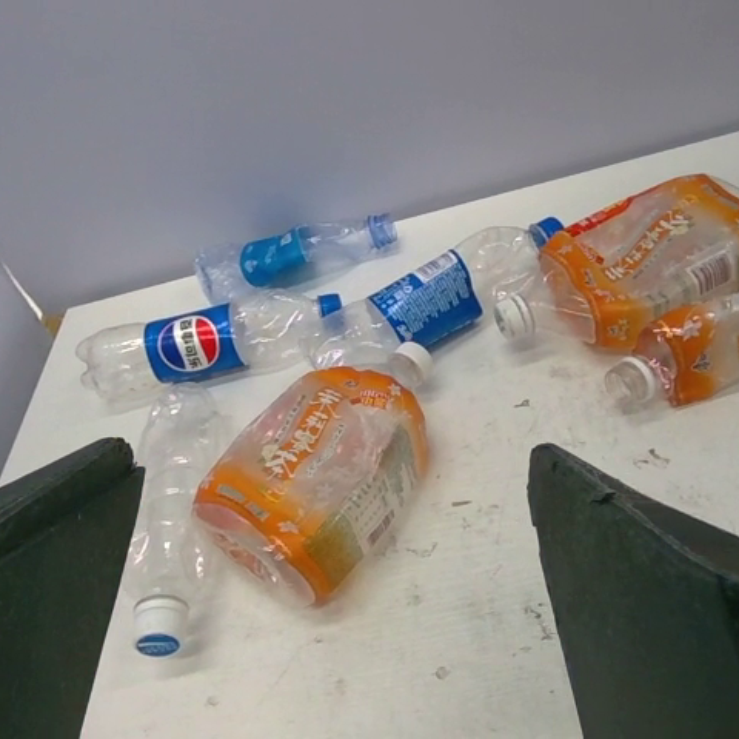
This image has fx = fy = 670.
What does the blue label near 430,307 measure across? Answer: about 72 millimeters
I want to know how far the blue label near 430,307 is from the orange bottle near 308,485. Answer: about 180 millimeters
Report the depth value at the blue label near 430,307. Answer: about 505 millimeters
